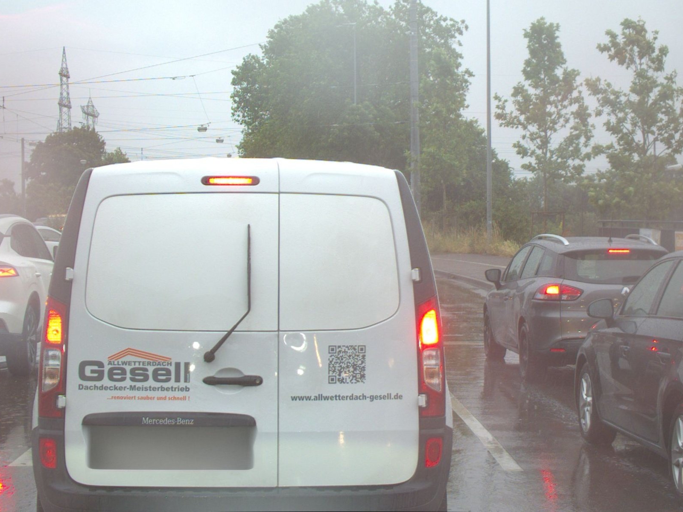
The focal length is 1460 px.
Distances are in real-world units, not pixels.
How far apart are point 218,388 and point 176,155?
0.93 meters

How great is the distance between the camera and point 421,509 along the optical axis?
225 inches

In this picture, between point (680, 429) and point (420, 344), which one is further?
point (680, 429)

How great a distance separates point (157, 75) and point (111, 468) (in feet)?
5.08

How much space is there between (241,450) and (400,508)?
66cm

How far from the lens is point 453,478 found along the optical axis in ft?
19.0

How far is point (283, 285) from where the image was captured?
5.79 meters

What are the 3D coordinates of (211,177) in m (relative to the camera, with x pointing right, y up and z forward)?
(-0.52, 0.31, 5.84)

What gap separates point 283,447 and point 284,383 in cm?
25

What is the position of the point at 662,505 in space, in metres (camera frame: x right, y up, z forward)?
(1.70, -1.32, 7.77)

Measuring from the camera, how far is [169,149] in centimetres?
577

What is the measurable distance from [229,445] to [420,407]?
0.77m

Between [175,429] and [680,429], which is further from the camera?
[680,429]

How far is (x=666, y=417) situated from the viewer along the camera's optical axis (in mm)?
7343

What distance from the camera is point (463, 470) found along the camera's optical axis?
5.82 m

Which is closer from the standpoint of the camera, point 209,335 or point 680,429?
point 209,335

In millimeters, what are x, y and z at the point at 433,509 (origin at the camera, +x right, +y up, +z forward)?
(358, -987, 5735)

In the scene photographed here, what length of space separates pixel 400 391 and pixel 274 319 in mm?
582

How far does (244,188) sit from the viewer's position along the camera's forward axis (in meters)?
5.86

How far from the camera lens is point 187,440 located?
18.9 ft

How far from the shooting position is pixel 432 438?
580cm
